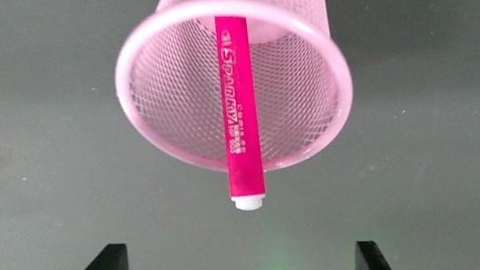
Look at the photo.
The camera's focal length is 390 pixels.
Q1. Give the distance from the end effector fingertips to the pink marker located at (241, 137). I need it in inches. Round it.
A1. 2

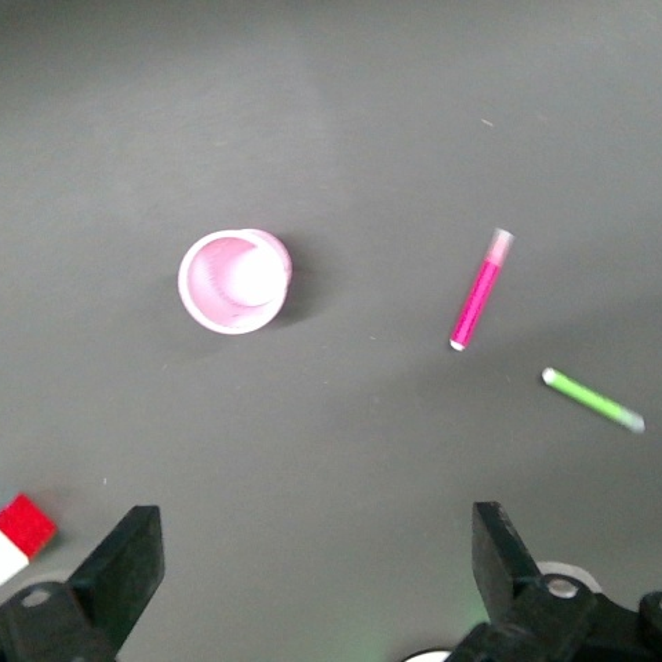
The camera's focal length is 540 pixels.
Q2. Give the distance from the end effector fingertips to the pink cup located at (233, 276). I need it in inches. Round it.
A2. 17

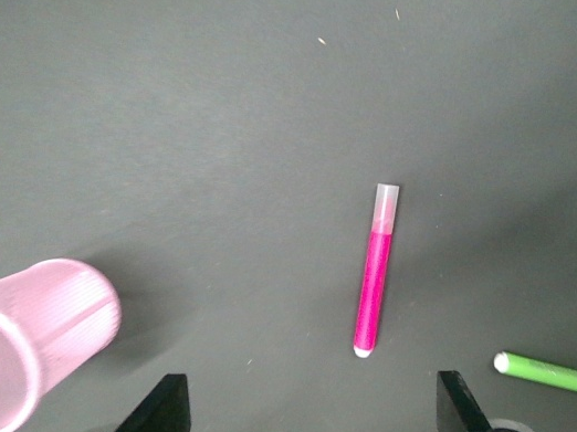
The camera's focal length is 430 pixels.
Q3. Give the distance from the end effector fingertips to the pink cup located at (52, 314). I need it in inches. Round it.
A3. 8

